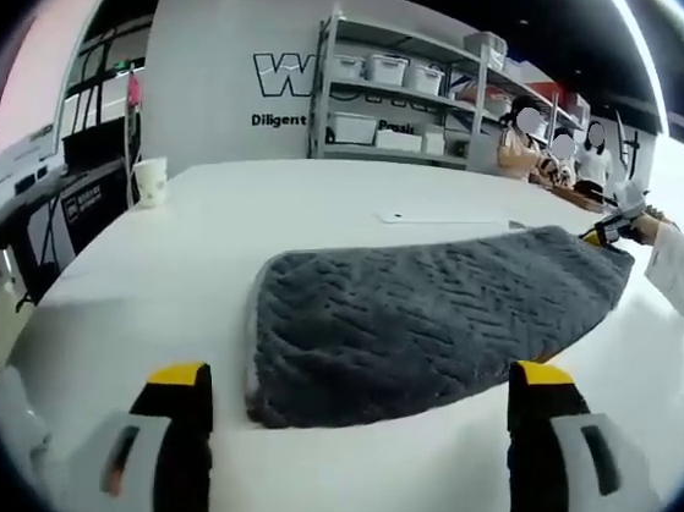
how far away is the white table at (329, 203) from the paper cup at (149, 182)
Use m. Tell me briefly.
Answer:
~0.333 meters
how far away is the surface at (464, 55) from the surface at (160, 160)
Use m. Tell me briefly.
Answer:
~2.701 meters
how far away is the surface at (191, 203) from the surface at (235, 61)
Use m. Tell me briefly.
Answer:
~2.326 meters
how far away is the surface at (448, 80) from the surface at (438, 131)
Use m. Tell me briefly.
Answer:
~0.796 meters
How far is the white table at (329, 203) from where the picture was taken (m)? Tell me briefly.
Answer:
0.424 meters from the camera.
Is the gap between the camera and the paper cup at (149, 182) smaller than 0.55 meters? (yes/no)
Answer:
yes
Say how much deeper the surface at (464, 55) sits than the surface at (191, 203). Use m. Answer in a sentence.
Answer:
The surface at (464, 55) is farther by 1.329 meters.
